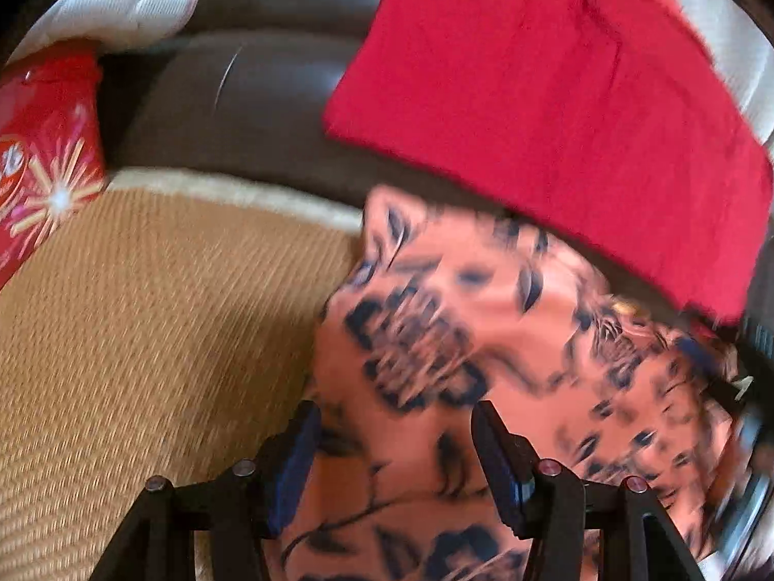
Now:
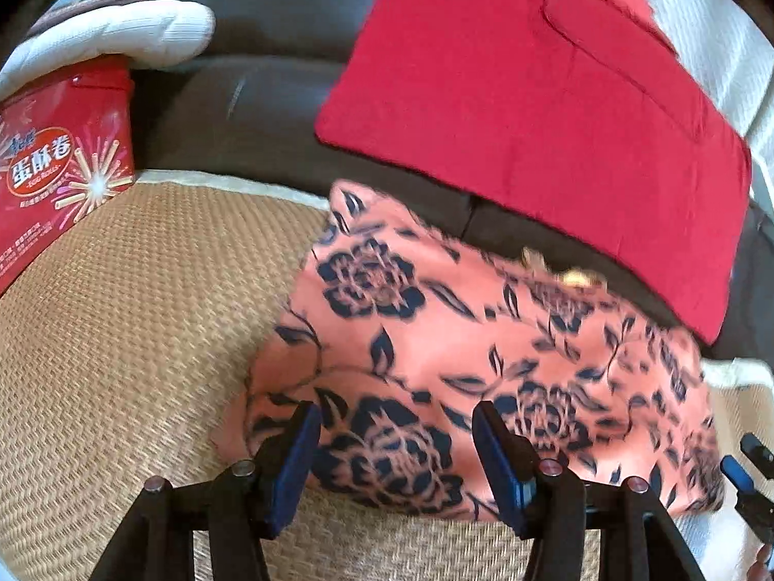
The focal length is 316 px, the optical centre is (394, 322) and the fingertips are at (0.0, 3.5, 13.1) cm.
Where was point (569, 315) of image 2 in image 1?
[623, 369]
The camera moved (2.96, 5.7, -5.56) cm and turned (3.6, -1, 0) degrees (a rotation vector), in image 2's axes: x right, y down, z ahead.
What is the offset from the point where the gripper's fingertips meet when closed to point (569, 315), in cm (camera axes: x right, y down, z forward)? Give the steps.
In image 1: (623, 369)
Lens distortion: too large to triangulate
Estimated depth: about 27.7 cm
Right of the camera: about 17.2 cm
Down from the camera: about -0.6 cm
Offset = (right, down, depth) - fingertips = (17.2, -0.6, 27.7) - (0.0, 3.5, 13.1) = (17.2, -4.1, 14.6) cm
Would closing now pinch that exact spot? no
